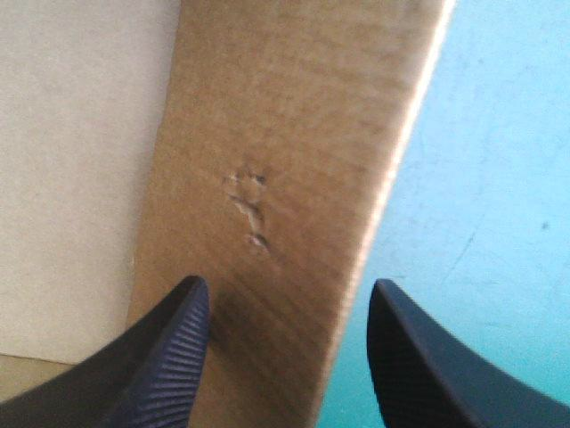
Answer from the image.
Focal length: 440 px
Query: By how much does the camera's distance to pixel (214, 45) exceed its distance to the small dent seen at (248, 205)?
Result: 2.4 centimeters
Query: Roughly how far is pixel (132, 103) from the small dent seen at (248, 205) in the actual scene?
A) 9.2 centimeters
B) 2.3 centimeters
C) 4.6 centimeters
D) 1.1 centimeters
Result: A)
Query: What's the 3D distance pixel (13, 380) to pixel (379, 43)?
A) 11.2 centimeters
B) 6.0 centimeters
C) 21.1 centimeters
D) 3.2 centimeters
Result: C)
Query: If I drew a straight line from pixel (68, 32) to pixel (70, 193), how long would it be?
A) 6.4 centimeters
B) 3.7 centimeters
Result: A)
